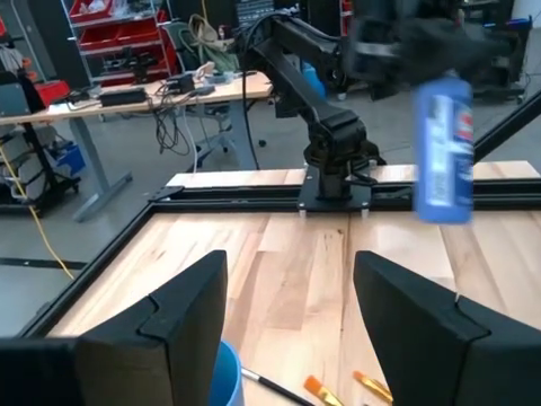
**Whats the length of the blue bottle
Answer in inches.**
I'd say 5.4 inches.

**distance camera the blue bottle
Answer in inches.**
About 13.1 inches.

